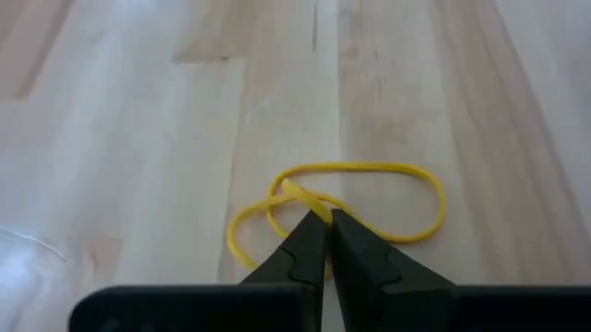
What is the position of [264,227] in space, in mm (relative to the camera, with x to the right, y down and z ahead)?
(-10, 20, 97)

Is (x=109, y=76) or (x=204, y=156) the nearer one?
(x=204, y=156)

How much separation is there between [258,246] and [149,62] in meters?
0.096

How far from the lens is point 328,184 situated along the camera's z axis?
99 millimetres

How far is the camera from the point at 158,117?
12.1 cm

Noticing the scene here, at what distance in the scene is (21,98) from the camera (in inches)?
5.67

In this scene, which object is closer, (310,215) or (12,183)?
(310,215)

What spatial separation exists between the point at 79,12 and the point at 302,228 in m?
0.168

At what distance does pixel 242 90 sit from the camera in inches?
4.62

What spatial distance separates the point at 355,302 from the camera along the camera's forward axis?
0.073 m

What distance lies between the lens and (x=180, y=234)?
10.0 cm

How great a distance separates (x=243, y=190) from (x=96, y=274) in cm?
5.7

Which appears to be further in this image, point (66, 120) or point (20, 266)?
point (66, 120)

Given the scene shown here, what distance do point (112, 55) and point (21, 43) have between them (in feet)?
0.208

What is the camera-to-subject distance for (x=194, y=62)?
128 millimetres

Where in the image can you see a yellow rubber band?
(372, 200)

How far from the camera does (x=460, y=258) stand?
3.16 inches

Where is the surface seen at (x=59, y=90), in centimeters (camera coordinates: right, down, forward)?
(-10.9, -3.5, 14.0)
